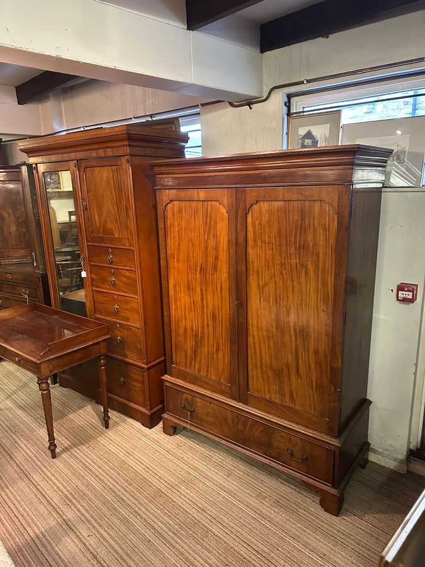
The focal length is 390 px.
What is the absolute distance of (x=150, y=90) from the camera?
3.05 metres

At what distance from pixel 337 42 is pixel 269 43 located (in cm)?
42

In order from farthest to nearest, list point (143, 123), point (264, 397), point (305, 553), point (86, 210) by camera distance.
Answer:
point (143, 123)
point (86, 210)
point (264, 397)
point (305, 553)

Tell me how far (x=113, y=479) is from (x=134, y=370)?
0.67 m

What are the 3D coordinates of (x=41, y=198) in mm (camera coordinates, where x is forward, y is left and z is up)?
(2861, 1257, 629)

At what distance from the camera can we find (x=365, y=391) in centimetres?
220

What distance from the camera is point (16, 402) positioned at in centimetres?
301

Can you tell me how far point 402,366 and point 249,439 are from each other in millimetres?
920

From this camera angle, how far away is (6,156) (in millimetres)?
4812

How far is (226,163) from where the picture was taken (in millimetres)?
1846

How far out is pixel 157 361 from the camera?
8.52 feet

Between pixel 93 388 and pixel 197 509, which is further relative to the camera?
pixel 93 388

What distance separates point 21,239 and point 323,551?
319cm

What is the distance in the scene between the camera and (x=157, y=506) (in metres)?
1.98

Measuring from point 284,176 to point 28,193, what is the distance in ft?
7.62

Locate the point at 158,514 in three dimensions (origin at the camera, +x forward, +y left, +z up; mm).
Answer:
(1935, 267, -1149)

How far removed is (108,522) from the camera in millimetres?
1899

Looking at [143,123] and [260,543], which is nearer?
[260,543]

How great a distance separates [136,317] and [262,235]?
108 cm

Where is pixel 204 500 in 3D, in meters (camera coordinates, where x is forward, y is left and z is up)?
(2.01, 0.04, -1.12)

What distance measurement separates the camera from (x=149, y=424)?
262 centimetres

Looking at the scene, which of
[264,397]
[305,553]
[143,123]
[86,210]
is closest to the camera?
[305,553]

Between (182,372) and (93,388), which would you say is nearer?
(182,372)
